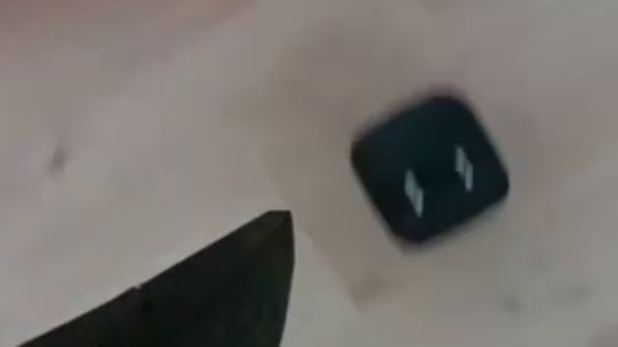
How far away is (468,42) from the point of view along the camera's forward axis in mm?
173

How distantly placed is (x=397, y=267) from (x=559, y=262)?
48 mm

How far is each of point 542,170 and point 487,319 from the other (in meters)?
0.05

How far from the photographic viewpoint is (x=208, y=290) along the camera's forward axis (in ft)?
0.26

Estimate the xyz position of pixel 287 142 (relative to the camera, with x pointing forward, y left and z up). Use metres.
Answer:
(0.182, 0.006, 0.009)

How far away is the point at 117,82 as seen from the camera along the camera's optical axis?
0.609ft

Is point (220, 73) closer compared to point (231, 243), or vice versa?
point (231, 243)

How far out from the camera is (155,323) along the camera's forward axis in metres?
0.07

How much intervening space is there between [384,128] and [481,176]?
2.6 cm

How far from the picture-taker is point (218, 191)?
0.19 m

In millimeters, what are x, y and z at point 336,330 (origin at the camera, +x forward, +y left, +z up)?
(187, -9, -46)

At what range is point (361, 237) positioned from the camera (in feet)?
0.60

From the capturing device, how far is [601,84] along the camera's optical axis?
0.17m

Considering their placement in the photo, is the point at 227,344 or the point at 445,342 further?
the point at 445,342

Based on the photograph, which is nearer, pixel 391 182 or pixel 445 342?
pixel 391 182

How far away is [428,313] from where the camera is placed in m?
0.18

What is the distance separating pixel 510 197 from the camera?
6.95 inches

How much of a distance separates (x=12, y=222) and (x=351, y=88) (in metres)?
0.10

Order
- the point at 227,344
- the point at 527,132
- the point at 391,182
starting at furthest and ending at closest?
the point at 527,132
the point at 391,182
the point at 227,344

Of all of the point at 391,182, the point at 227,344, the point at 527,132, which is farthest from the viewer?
the point at 527,132

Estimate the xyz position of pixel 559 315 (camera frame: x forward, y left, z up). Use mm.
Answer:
(179, -75, -43)

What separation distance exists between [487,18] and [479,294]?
0.268 feet
